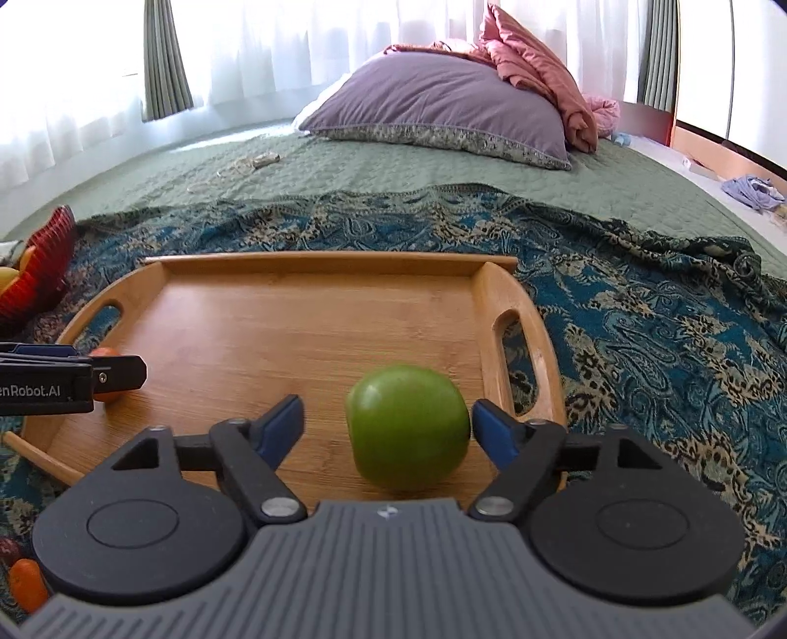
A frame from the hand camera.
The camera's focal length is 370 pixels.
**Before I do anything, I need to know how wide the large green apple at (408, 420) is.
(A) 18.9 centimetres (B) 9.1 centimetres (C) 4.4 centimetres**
C

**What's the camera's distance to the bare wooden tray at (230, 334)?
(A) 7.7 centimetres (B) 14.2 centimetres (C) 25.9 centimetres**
C

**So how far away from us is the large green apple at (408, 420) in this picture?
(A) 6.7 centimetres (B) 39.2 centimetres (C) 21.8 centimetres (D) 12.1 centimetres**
D

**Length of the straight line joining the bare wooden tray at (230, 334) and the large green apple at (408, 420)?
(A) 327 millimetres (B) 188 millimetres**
B

